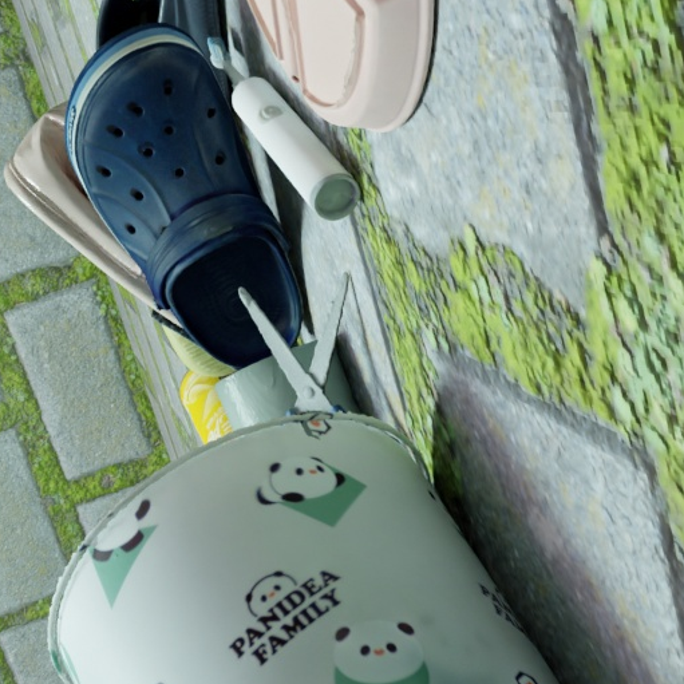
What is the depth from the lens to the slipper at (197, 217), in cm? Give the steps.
Edge pixels: (108, 42), (254, 363)
Actual size across the view ≈ 22.4 cm
Size in the image = √((254 - 108)² + (363 - 42)²) = 353 px
Focal length ≈ 1230 px
Depth = focal length · actual size / size in the image = 1230 · 22.4 / 353 = 78.1 cm
